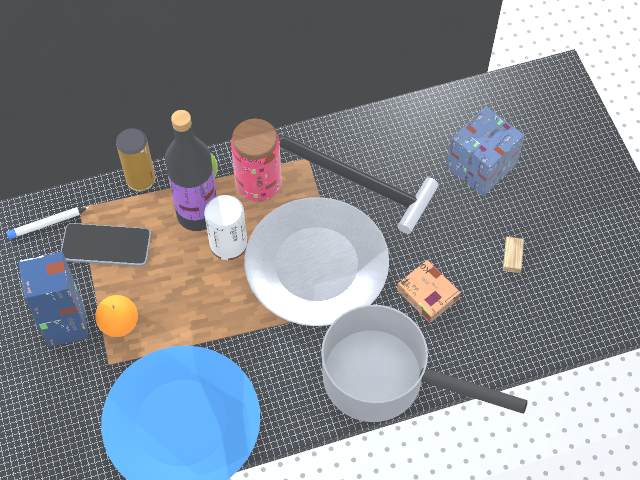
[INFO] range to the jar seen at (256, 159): 2.01 meters
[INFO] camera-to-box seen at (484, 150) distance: 2.07 meters
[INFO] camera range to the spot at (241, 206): 1.99 meters
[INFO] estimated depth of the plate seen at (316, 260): 2.07 meters
